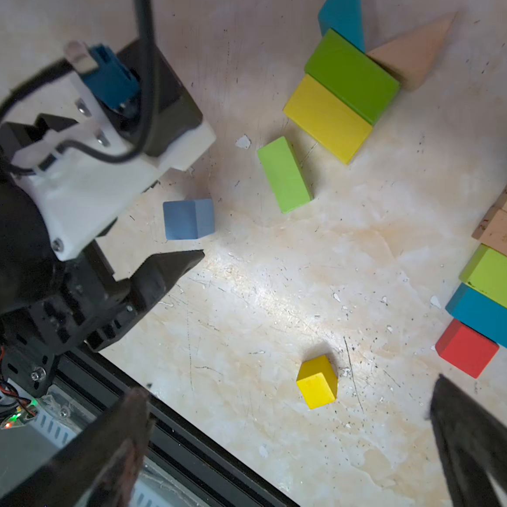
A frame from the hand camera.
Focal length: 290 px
On which side of the light blue cube at pixel (188, 215), right or left as the camera sees it, should a brace go so it doesn't tip when the gripper pushes it sideways?

Left.

Which side of the light blue cube at pixel (188, 215) would I tap, left or right as seen in the image, to move it closer to the yellow brick at pixel (316, 377)?

Left.

